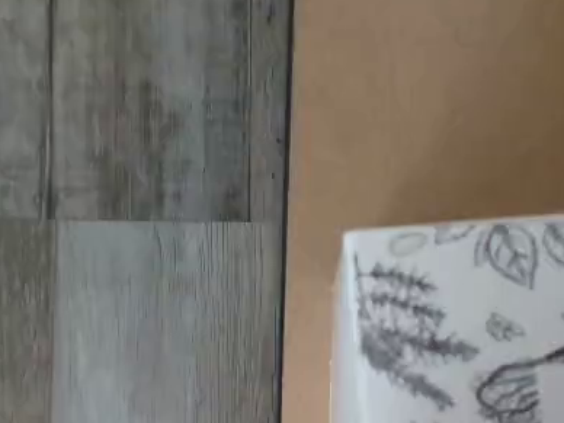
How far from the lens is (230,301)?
0.380 m

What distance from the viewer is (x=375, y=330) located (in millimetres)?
123

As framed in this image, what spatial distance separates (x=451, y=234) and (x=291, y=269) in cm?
18.7

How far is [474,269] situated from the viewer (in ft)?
0.401

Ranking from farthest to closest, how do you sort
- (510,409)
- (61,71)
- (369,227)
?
(61,71) > (369,227) > (510,409)

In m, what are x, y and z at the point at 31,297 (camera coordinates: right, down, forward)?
(-0.107, 0.037, 0.380)

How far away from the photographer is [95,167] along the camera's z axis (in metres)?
0.388

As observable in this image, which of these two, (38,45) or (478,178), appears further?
(38,45)

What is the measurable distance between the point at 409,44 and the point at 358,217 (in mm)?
65

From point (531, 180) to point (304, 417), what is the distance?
0.380 ft

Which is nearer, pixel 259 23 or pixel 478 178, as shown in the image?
pixel 478 178

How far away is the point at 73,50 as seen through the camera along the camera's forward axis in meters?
0.395

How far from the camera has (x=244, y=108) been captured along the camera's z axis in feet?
1.283

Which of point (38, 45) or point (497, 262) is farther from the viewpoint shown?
point (38, 45)

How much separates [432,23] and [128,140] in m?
0.146

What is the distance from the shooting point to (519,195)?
30.9 centimetres

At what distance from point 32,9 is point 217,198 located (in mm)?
117

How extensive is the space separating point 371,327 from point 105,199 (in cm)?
27.8

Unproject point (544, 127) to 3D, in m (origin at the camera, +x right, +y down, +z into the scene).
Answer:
(0.094, -0.030, 0.311)

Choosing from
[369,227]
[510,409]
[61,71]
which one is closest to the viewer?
[510,409]

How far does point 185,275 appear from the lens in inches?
15.01

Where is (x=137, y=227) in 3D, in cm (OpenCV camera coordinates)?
(-6.3, 0.7, 38.4)

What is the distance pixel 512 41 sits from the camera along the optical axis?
315 mm
